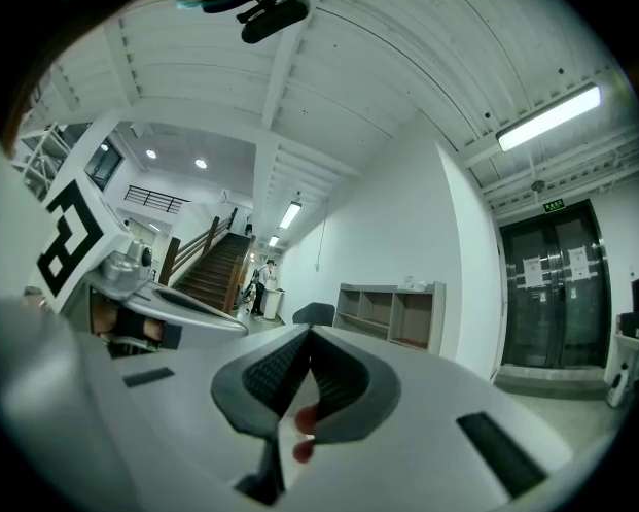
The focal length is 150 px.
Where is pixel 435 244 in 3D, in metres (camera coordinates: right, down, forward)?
(0.688, -0.063, 0.795)

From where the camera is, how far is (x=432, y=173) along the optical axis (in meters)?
0.866

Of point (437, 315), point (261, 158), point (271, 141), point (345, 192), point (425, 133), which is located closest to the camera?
point (437, 315)

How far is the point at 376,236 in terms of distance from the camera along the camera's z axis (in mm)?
1322

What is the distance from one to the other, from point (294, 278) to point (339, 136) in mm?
2795

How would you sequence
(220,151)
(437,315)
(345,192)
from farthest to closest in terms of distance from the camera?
(220,151) > (345,192) > (437,315)

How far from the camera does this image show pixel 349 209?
188.2 cm

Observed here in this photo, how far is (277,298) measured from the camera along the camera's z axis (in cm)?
382.7

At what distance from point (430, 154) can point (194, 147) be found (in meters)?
6.639

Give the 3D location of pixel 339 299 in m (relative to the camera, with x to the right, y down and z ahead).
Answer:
(0.179, 0.397, 1.387)

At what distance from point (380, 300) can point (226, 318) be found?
113.2 centimetres

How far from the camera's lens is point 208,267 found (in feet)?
11.581

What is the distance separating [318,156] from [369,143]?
2.013 feet

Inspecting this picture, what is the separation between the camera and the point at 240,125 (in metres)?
1.184

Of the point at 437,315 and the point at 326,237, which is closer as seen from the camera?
the point at 437,315

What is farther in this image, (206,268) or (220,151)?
(220,151)

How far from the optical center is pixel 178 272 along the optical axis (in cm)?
269.5

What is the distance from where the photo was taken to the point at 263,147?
60.50 inches

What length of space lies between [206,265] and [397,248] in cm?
438.8

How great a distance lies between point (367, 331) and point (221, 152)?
6.221m

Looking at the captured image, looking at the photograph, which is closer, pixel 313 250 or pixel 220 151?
pixel 313 250

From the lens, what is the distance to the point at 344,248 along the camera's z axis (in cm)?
179.0

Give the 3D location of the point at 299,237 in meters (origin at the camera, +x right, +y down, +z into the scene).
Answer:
(-0.491, -0.466, 3.832)
